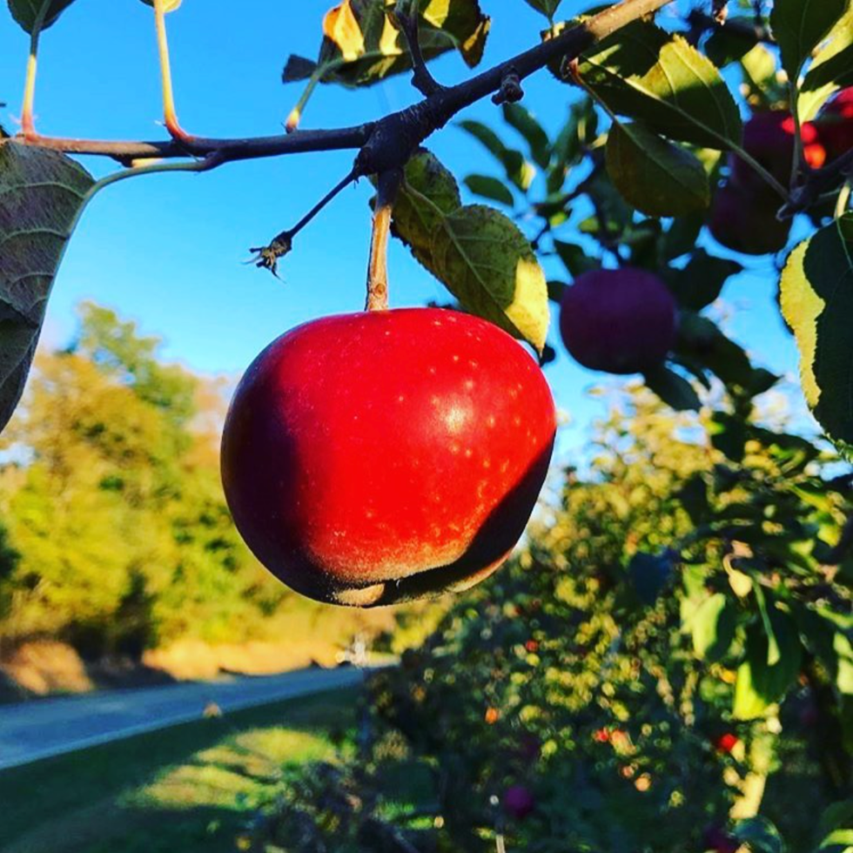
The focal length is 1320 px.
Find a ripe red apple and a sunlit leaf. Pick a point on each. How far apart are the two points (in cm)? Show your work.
Ripe red apple: at (386, 454), depth ~ 33.4 cm
Sunlit leaf: at (663, 86), depth ~ 42.0 cm
Gap across the image ~ 14.4 cm
Depth gap = 42.0 - 33.4 = 8.6 cm
Total distance = sqrt(gap across the image**2 + depth gap**2) = sqrt(14.4**2 + 8.6**2) = 16.8 cm
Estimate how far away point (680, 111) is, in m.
0.43
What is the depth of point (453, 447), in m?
0.34
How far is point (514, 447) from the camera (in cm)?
34.9
